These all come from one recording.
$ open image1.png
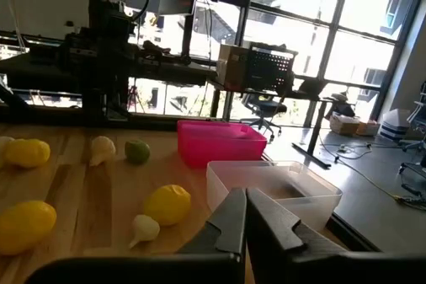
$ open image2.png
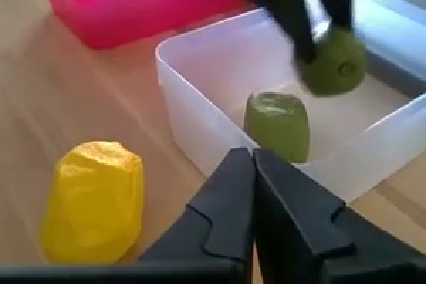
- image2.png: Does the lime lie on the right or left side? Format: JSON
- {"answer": "right"}
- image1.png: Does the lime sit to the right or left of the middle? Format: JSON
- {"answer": "left"}
